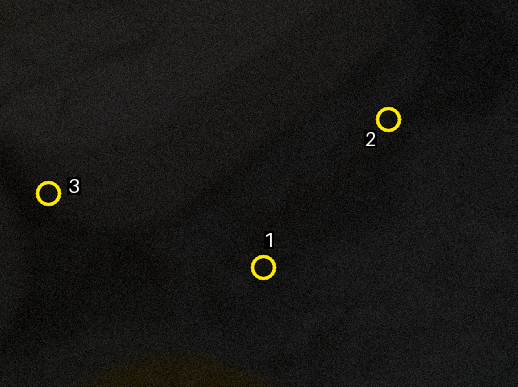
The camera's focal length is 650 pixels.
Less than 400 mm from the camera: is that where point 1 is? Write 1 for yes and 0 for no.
1
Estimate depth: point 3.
268 mm or so.
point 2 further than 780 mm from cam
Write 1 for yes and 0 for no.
0
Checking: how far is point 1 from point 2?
Around 109 mm.
